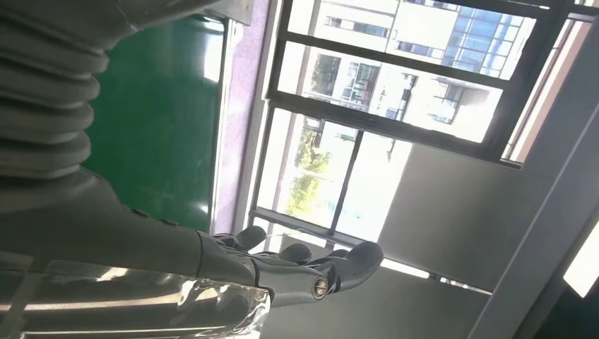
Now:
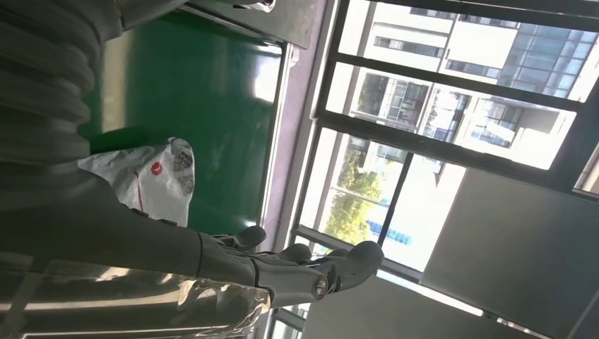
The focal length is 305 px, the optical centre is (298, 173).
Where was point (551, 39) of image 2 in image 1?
[486, 22]
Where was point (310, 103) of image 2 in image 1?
[261, 84]
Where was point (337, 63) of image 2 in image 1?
[288, 43]
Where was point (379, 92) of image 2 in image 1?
[332, 72]
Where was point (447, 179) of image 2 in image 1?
[396, 155]
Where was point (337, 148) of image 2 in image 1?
[291, 129]
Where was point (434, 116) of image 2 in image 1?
[384, 95]
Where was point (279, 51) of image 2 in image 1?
[221, 28]
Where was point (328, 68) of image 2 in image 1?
[278, 48]
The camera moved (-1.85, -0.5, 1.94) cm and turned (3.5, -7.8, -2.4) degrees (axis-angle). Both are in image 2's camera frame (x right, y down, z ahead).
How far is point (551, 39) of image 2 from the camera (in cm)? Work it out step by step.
In image 1: (486, 22)
Lens distortion: small
Without the rotation = (486, 22) rotated by (-3.5, 7.8, 2.4) degrees = (549, 40)
Shift in x = 549 − 551 = -2 px, too small to triangulate
Depth by eye ≈ 242.2 cm
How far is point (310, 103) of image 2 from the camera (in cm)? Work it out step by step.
In image 1: (261, 84)
Lens distortion: small
Without the rotation = (261, 84) rotated by (-3.5, 7.8, 2.4) degrees = (306, 104)
Shift in x = 306 − 310 = -4 px, too small to triangulate
Depth by eye ≈ 298.1 cm
